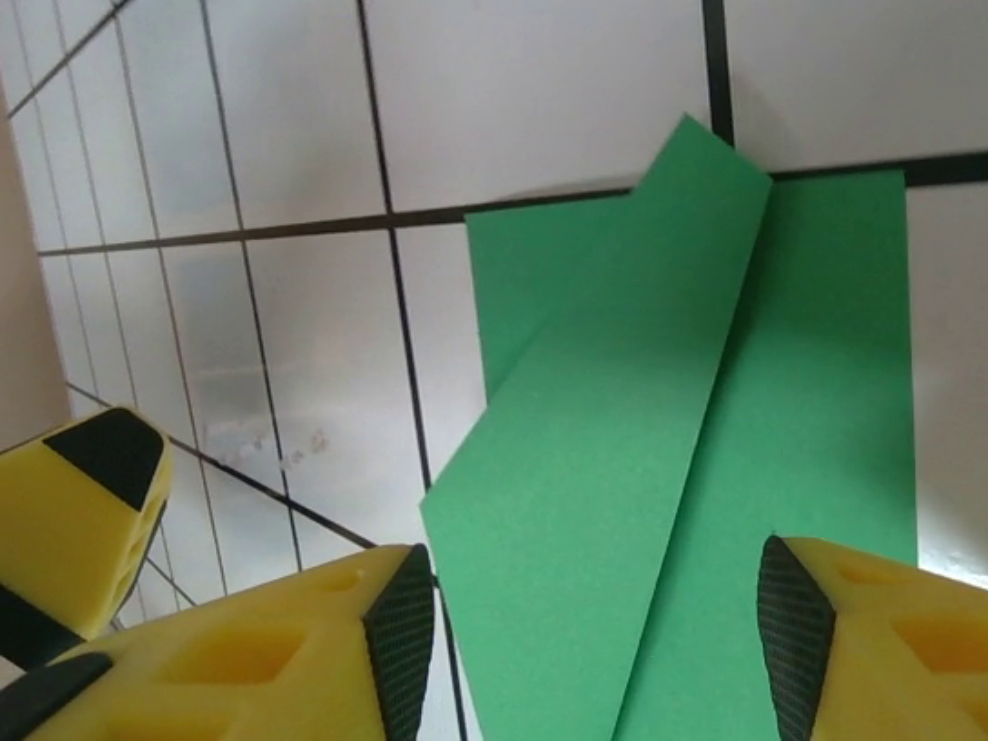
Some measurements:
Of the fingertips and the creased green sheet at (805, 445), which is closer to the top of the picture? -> The creased green sheet at (805, 445)
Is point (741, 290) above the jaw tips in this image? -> Yep
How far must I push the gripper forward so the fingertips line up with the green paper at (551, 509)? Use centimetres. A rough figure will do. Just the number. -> 4
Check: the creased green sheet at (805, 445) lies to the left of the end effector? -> Nope
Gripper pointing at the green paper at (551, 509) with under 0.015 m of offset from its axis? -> Nope
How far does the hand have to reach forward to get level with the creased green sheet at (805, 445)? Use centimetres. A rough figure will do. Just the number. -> 2
